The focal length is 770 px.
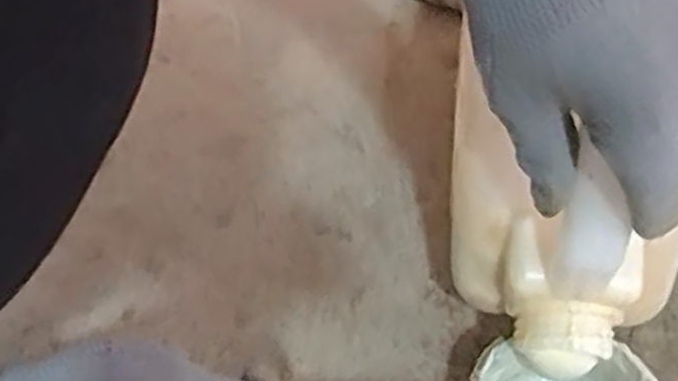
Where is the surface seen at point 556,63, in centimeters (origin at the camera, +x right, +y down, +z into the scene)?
(6.6, -3.9, 23.6)

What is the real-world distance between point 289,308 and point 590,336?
0.187 m

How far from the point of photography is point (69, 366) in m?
0.278

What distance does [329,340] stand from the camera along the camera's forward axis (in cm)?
44.7

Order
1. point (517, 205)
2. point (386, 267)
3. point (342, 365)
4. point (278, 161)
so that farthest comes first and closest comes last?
point (278, 161)
point (386, 267)
point (342, 365)
point (517, 205)

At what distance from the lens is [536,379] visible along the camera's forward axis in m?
0.407

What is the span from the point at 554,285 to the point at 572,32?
13.8 cm

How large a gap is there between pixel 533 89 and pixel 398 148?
0.317 metres

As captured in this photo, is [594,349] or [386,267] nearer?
[594,349]

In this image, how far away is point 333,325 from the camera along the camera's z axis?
45.4cm

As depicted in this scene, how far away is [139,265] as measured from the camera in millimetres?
498

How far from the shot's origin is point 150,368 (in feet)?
0.917

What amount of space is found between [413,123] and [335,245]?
13.7cm

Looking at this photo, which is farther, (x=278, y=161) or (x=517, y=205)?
(x=278, y=161)

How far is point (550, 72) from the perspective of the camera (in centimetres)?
23.8

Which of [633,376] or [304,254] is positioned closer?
[633,376]

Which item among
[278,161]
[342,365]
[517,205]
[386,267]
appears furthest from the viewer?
[278,161]

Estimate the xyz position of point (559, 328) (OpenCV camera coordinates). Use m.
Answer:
(0.096, 0.060, 0.335)

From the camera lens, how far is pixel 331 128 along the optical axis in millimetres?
583

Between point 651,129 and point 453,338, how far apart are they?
237 mm

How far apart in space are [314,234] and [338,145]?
0.093 m

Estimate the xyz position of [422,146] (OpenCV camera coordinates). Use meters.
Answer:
(0.061, -0.032, 0.562)

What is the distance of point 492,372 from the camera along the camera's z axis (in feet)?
1.271
